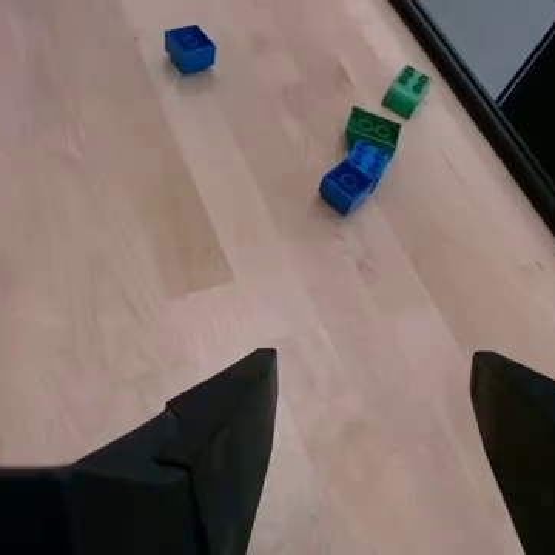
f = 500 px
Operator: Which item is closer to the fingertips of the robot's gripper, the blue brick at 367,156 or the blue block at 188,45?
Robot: the blue brick
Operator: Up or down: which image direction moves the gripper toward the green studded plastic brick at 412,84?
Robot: up
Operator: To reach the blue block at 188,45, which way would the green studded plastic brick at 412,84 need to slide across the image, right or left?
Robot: left
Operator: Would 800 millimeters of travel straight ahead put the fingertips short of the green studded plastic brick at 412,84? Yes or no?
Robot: no
